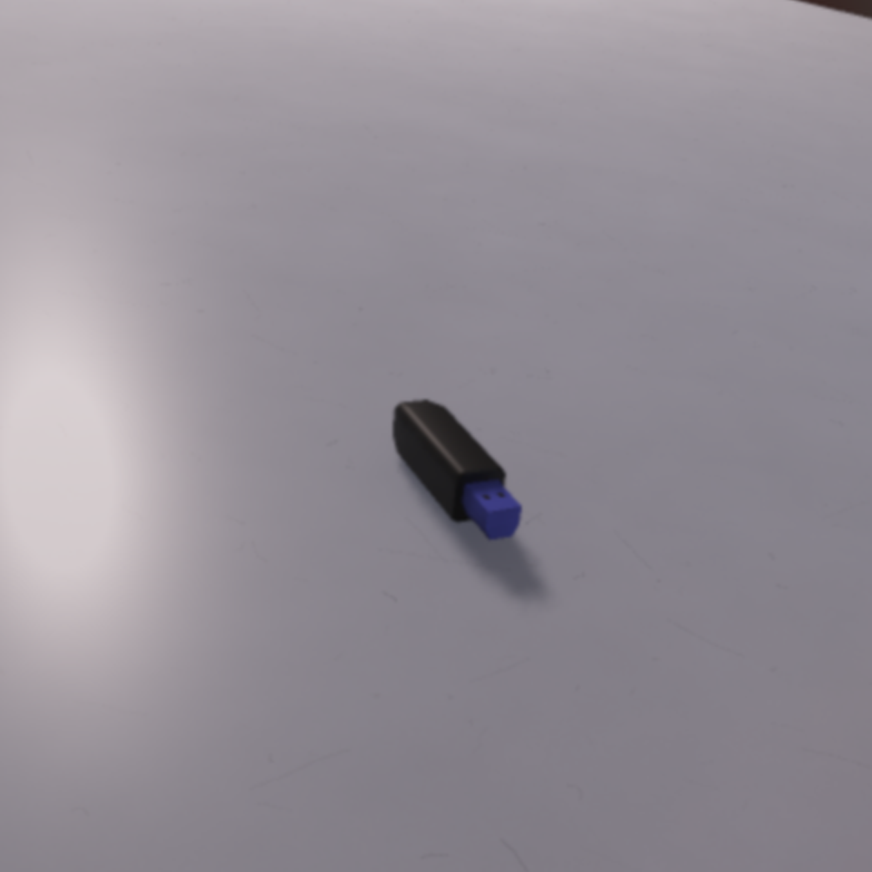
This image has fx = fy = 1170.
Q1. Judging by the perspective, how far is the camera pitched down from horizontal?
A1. 28 deg

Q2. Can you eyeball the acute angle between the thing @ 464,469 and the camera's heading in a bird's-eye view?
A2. 27 deg

